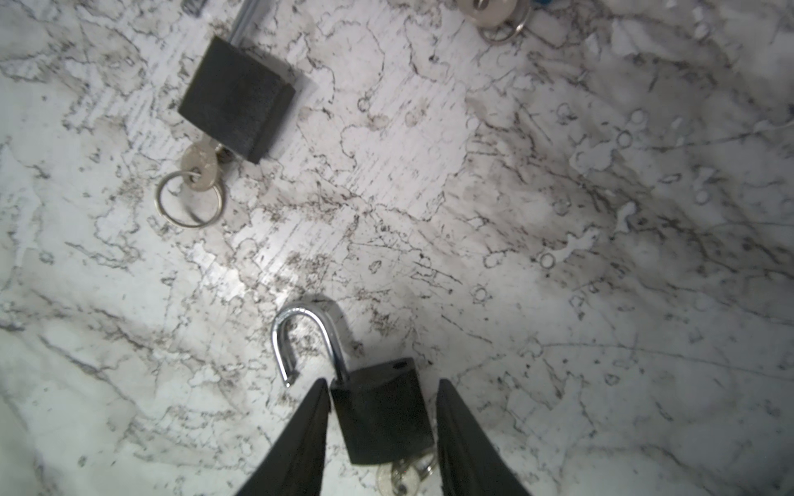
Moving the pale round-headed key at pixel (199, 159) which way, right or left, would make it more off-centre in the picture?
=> left
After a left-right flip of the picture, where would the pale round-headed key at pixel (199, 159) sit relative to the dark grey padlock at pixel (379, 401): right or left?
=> right
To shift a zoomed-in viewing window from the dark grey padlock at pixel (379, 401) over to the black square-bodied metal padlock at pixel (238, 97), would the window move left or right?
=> left
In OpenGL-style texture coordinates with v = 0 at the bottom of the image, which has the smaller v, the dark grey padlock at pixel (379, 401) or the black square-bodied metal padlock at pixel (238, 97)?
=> the dark grey padlock
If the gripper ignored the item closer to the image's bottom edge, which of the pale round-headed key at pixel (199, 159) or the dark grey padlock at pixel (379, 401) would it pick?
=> the pale round-headed key
